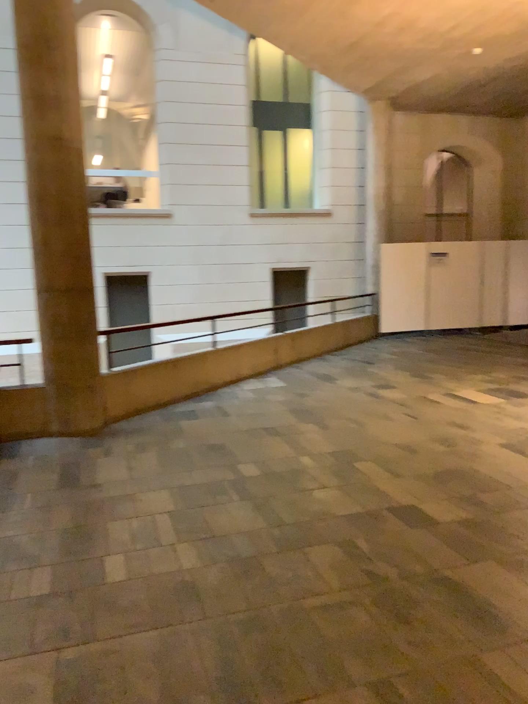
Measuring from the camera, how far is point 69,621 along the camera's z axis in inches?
101

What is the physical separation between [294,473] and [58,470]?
1.84m

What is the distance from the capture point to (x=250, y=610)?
261 centimetres

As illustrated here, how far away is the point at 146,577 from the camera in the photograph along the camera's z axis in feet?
9.55

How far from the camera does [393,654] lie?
2.30 m

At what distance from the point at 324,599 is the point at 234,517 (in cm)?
102

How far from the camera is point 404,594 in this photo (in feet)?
8.89

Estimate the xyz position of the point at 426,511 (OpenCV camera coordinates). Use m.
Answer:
(0.99, 1.00, 3.58)

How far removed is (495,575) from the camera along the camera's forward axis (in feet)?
9.37

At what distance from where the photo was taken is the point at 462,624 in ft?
8.12

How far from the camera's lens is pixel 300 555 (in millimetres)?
3082

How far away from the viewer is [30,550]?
10.6 feet

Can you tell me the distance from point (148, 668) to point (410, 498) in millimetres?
2100

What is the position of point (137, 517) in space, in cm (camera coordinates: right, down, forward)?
(-80, 104, 362)

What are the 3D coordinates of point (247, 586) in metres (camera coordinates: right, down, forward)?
(-0.09, 1.14, 2.81)
